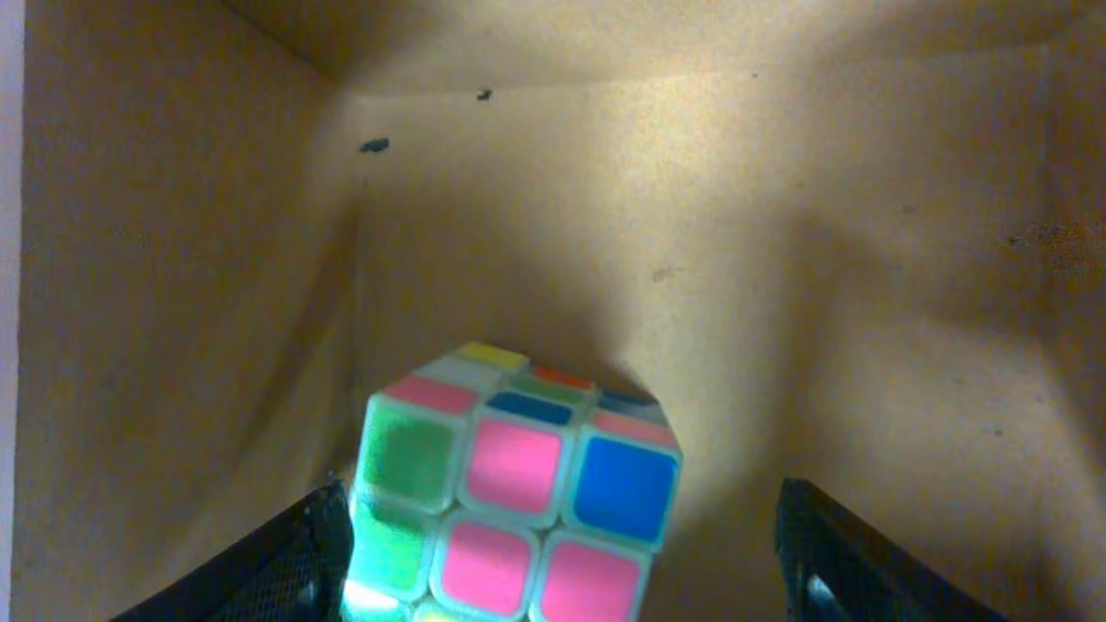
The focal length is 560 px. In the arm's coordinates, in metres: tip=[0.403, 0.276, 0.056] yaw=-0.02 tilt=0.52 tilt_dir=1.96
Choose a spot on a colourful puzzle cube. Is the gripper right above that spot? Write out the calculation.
Colourful puzzle cube: pixel (508, 451)
Going straight down, the gripper lands at: (549, 510)
Error right in the image ≈ -0.007 m
Error up in the image ≈ 0.010 m
Image right, in the arm's axes = (cos(yaw), sin(yaw)) = (cos(-0.02), sin(-0.02)) = (1.000, -0.020)
Image up, in the arm's axes = (-sin(yaw), cos(yaw)) = (0.020, 1.000)
Move = error right * image right + error up * image up = -0.007 * (1.000, -0.020) + 0.010 * (0.020, 1.000) = (-0.007, 0.010) m
Goal = tip + move = (0.403, 0.276) + (-0.007, 0.010) = (0.396, 0.286) m
Distance to move = sqrt((-0.007)^2 + 0.010^2) = 0.012 m
Lined up (within 0.02 m)? 0.012 < 0.02, so yes
